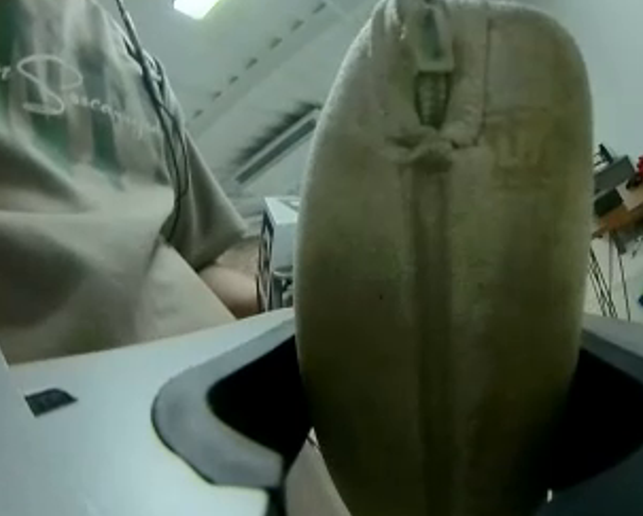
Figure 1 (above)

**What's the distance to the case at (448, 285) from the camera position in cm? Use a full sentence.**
From the viewpoint of this photo, the case at (448, 285) is 7.0 centimeters away.

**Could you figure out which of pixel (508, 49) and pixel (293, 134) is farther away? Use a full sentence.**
Given pixel (508, 49) and pixel (293, 134), the farther one from the lens is pixel (293, 134).

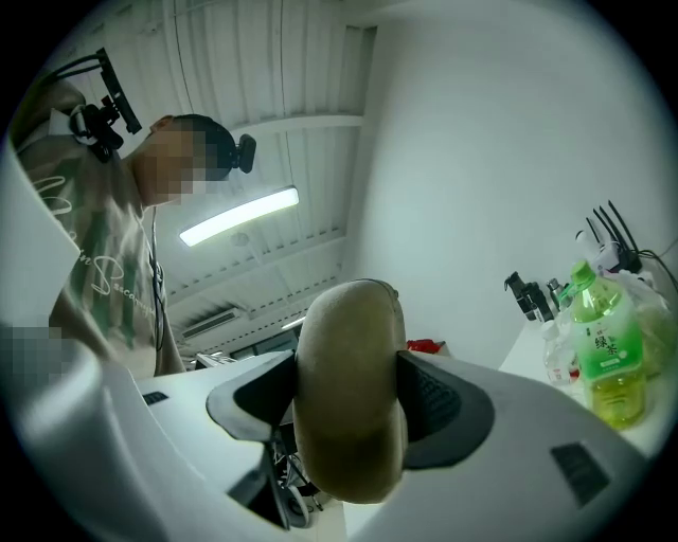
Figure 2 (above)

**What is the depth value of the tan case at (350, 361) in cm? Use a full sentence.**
Looking through the camera, the tan case at (350, 361) is about 7.6 centimeters away.

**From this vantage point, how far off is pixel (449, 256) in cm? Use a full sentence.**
Measured from the camera, pixel (449, 256) is 104.3 centimeters away.

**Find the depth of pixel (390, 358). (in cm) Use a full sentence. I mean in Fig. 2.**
The picture puts pixel (390, 358) at a depth of 8.2 centimeters.

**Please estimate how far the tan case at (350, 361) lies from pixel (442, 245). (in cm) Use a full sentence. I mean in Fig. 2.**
The Euclidean distance from the tan case at (350, 361) to pixel (442, 245) measures 126.6 centimeters.

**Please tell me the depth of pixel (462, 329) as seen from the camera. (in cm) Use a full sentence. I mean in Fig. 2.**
Pixel (462, 329) has a depth from the camera of 111.5 centimeters.

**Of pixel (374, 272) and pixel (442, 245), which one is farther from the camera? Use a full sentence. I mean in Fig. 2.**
Between pixel (442, 245) and pixel (374, 272), the object deeper in the scene is pixel (374, 272).

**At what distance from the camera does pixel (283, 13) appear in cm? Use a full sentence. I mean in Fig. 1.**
Relative to the camera, pixel (283, 13) sits at a depth of 195.3 centimeters.

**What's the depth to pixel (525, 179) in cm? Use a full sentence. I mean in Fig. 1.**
The distance between the lens and pixel (525, 179) is 5.9 centimeters.

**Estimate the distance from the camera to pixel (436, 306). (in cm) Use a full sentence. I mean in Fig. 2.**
Measured from the camera, pixel (436, 306) is 133.3 centimeters away.

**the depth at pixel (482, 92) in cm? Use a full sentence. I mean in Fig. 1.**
The estimated depth of pixel (482, 92) from the camera is 5.6 centimeters.

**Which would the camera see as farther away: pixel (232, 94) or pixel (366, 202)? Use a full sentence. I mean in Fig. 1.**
Of the pair pixel (232, 94) and pixel (366, 202), the one farther out is pixel (232, 94).

